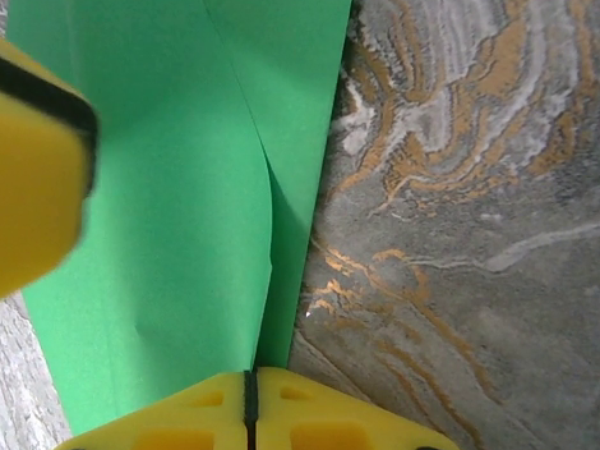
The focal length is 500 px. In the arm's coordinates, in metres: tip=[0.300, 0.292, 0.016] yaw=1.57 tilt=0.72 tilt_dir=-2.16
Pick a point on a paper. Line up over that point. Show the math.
Paper: pixel (192, 14)
Going straight down, the gripper lands at: (263, 388)
Offset right in the picture ~ -0.009 m
Offset up in the picture ~ 0.071 m
Picture right, in the arm's axes = (cos(yaw), sin(yaw)) = (cos(1.57), sin(1.57)) = (0.001, 1.000)
Picture up, in the arm's axes = (-sin(yaw), cos(yaw)) = (-1.000, 0.001)
Move = offset right * picture right + offset up * picture up = -0.009 * (0.001, 1.000) + 0.071 * (-1.000, 0.001) = (-0.071, -0.009) m
Target = tip + move = (0.300, 0.292) + (-0.071, -0.009) = (0.229, 0.283) m
Length of the move = sqrt((-0.071)**2 + (-0.009)**2) = 0.072 m
Lined up already (within 0.02 m)? 0.072 >= 0.02, so no
